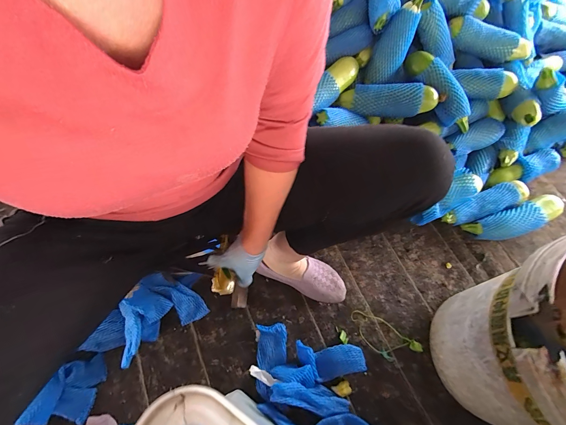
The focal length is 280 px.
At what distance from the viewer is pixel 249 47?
0.632 ft

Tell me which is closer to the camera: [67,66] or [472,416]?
[67,66]

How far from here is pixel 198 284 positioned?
2.172 ft

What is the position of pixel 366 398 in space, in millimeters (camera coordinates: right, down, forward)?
(172, 382, 581)

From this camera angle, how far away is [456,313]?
54.2 centimetres

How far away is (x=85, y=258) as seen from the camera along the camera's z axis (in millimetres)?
361

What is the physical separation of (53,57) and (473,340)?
24.07 inches

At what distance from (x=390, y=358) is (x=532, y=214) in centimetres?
49.0

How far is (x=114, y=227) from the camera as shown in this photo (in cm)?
40.1

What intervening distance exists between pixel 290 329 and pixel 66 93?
598mm

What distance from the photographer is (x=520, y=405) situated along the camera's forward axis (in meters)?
0.384

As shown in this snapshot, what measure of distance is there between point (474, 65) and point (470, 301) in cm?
63.6

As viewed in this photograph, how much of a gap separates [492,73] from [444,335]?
0.661 m

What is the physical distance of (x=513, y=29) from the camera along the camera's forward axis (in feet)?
2.484

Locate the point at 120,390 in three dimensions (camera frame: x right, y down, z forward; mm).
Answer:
(-336, 367, 582)

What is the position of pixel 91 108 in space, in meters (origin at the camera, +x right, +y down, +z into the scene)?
(-0.122, -0.066, 0.178)

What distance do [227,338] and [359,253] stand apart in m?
0.376

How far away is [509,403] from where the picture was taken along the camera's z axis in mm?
402

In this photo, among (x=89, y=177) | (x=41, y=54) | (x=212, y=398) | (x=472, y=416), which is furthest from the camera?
(x=472, y=416)

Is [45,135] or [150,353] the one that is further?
[150,353]

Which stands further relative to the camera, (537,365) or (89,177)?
(537,365)

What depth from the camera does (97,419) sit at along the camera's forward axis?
0.525m

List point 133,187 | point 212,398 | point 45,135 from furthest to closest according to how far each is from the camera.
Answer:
point 212,398 → point 133,187 → point 45,135
